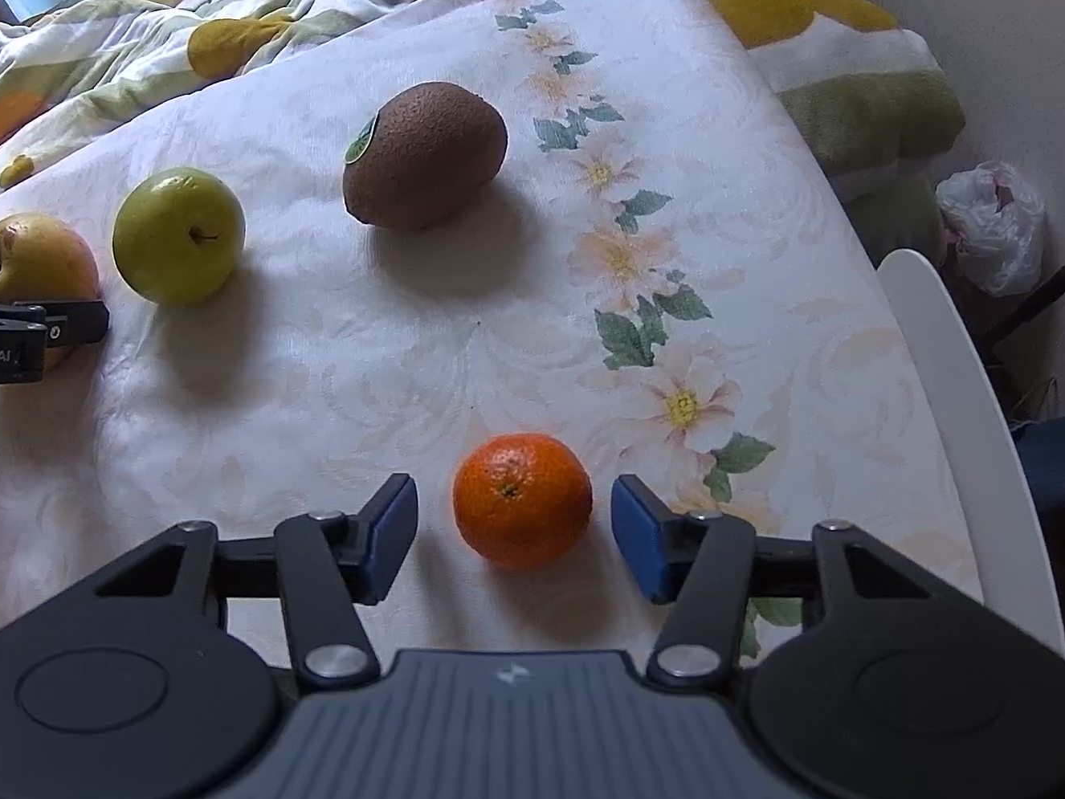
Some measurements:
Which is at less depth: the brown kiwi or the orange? Between the orange and the brown kiwi, the nearer to the camera turns out to be the orange.
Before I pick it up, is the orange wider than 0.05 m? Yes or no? No.
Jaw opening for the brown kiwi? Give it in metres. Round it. Measured across, the brown kiwi comes to 0.06 m.
